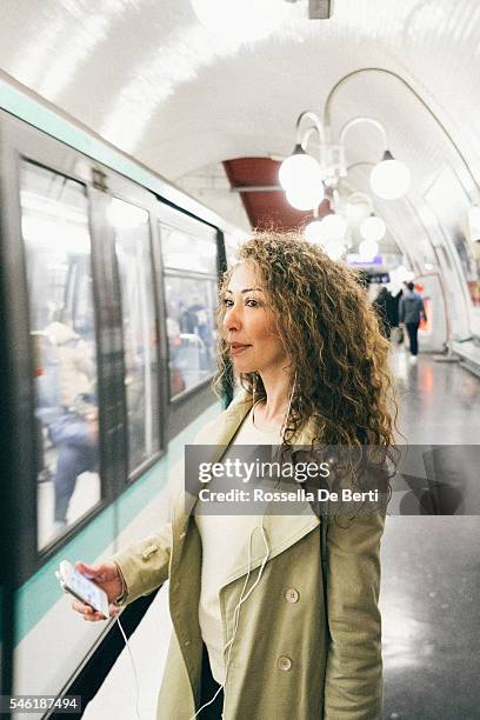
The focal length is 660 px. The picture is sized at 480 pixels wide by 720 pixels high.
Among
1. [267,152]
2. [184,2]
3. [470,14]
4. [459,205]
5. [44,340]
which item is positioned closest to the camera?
[44,340]

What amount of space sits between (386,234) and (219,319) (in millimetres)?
28448

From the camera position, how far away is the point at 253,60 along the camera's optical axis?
884 centimetres

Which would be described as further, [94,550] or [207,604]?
[94,550]

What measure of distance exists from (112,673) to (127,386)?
1449mm

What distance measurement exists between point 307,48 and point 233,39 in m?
5.98

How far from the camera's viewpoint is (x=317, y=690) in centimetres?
143

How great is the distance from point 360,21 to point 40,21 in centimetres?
309

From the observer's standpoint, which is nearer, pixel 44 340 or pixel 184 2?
pixel 44 340

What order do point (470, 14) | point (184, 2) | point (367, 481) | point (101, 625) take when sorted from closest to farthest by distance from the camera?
point (367, 481) → point (101, 625) → point (470, 14) → point (184, 2)

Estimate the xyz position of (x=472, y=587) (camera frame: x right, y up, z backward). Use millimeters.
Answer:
(1308, -1282, -3727)

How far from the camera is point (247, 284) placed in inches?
61.1

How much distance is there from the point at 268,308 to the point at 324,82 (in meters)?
8.54

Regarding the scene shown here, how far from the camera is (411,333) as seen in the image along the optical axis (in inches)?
671

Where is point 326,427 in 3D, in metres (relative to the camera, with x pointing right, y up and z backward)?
(0.19, -0.15, -1.49)

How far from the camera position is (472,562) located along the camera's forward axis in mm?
4070

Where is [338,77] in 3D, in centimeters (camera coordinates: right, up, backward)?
(128, 368, -862)

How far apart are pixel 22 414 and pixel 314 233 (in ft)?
22.0

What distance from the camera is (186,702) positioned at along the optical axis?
159 centimetres

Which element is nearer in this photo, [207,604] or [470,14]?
[207,604]

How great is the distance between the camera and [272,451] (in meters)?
1.52

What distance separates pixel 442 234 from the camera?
13.8 meters

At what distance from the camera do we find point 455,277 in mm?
15375
